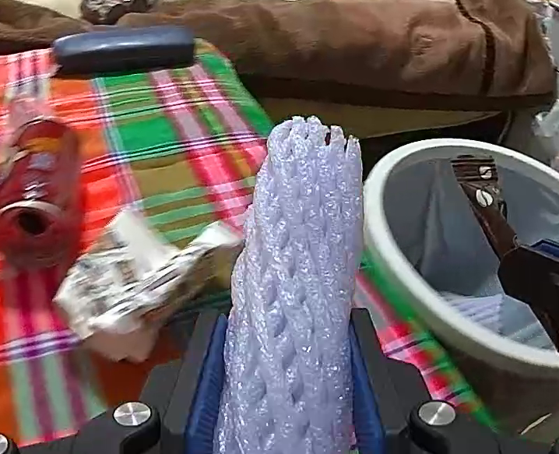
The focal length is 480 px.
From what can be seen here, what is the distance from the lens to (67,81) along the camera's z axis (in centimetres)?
40.3

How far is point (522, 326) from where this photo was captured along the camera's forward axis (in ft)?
1.289

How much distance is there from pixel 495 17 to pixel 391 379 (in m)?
1.150

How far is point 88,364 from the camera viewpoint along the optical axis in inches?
8.18

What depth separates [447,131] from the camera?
1.027 metres

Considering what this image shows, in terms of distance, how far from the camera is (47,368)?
201 mm

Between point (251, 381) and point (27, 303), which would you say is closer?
point (251, 381)

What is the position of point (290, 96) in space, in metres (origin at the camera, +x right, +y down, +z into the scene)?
(0.017, -0.217, 0.778)

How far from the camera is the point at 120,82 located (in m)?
0.410

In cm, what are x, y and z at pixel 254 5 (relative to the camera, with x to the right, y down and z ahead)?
(-4.2, -37.0, 74.0)

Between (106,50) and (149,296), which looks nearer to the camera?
(149,296)

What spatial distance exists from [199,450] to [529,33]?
1173 mm

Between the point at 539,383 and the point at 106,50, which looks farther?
the point at 106,50

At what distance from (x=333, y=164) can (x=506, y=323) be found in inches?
13.92

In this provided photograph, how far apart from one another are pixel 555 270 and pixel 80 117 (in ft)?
1.156

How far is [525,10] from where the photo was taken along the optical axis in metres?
0.966

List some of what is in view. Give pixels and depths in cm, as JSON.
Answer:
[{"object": "white foam fruit sleeve", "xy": [293, 339], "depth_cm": 9.7}]

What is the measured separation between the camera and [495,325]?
1.327ft
